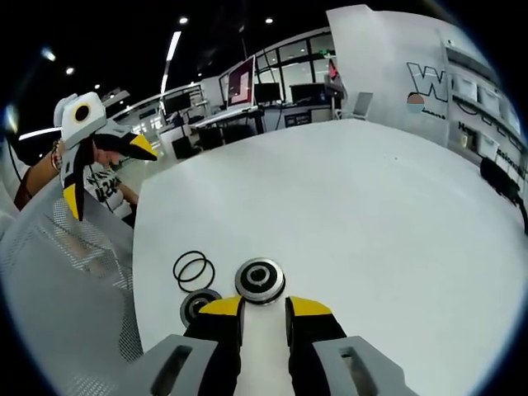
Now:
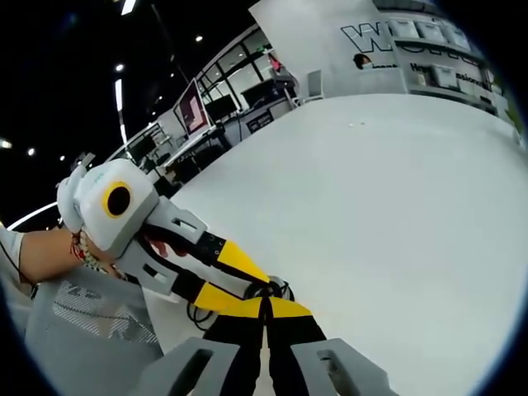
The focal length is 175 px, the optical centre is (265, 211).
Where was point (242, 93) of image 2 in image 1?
[291, 86]
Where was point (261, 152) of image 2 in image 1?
[293, 147]
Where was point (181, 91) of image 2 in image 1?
[234, 63]
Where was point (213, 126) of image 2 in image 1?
[255, 106]
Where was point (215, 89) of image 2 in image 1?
[268, 73]
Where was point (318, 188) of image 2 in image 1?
[337, 199]
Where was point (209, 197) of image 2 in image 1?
[229, 169]
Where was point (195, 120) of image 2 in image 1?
[240, 94]
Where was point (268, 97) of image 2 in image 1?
[314, 99]
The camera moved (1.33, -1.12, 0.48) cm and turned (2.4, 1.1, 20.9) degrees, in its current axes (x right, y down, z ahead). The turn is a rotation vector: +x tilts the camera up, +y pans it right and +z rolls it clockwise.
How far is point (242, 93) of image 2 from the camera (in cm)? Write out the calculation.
In image 1: (291, 86)
Lens distortion: too large to triangulate
Depth ≈ 286.1 cm
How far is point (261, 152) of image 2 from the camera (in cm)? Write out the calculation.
In image 1: (293, 147)
Lens distortion: small
Corrected for the turn = (293, 147) rotated by (-2.4, -1.1, -20.9) degrees = (266, 150)
Parallax in x = 266 - 261 = 5 px, too small to triangulate
Depth ≈ 46.9 cm
